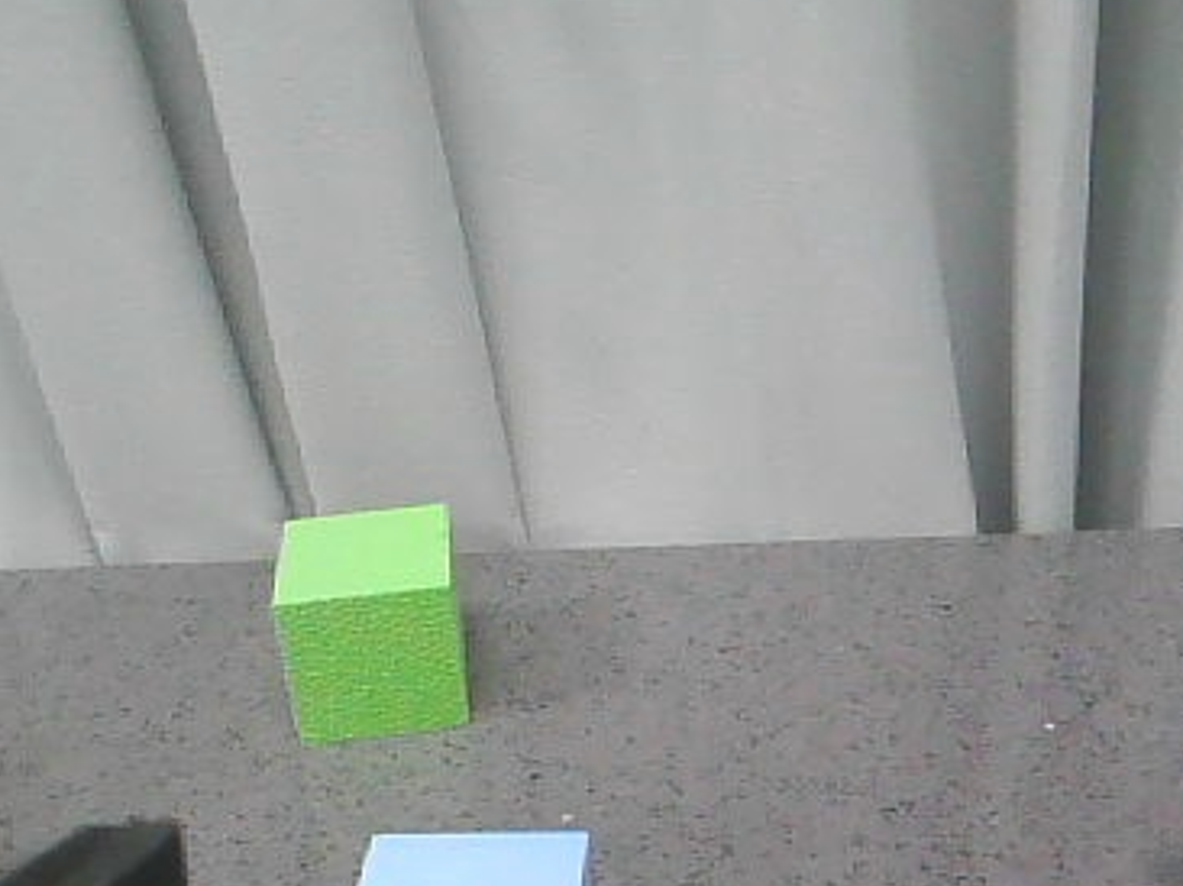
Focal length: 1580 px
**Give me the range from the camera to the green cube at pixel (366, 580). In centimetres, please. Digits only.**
55.3

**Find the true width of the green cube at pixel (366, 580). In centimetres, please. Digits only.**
6.0

